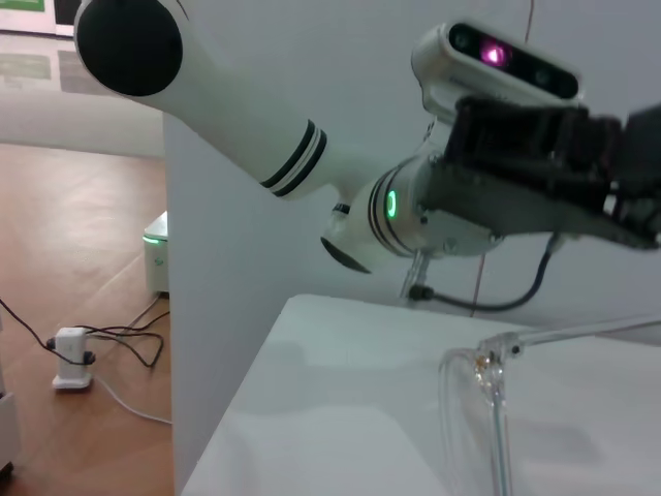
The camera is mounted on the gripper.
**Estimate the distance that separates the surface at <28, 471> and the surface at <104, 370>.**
About 40.0cm.

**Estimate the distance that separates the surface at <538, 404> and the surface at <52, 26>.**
About 514.8cm.

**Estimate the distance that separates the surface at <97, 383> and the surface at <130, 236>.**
About 103.5cm.

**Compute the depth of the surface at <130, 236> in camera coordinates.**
Roughly 265.2cm.

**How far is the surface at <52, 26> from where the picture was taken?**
478.3cm, roughly.

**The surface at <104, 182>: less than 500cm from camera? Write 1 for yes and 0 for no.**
1

